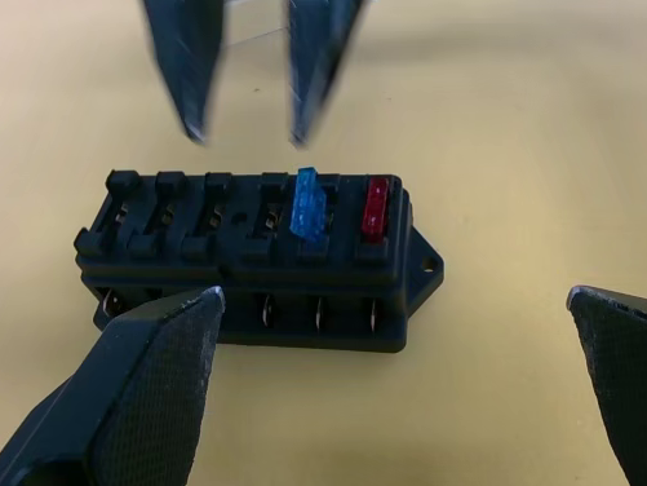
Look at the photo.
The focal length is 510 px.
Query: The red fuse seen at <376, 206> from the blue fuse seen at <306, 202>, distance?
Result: 1.8 cm.
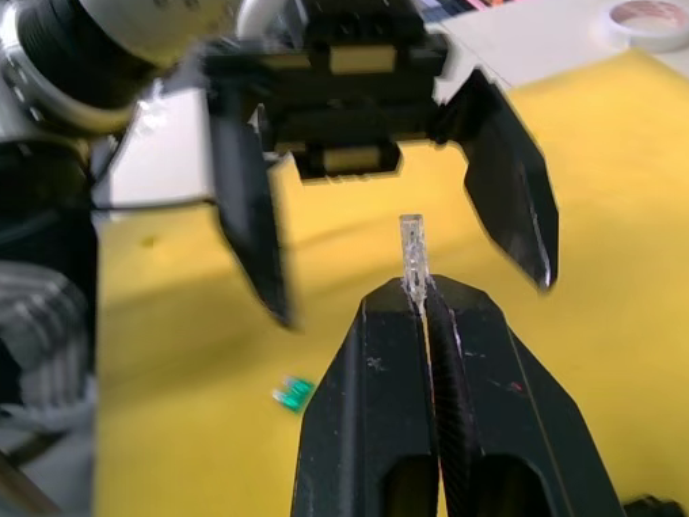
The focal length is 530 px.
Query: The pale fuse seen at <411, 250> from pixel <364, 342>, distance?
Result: 3.1 cm.
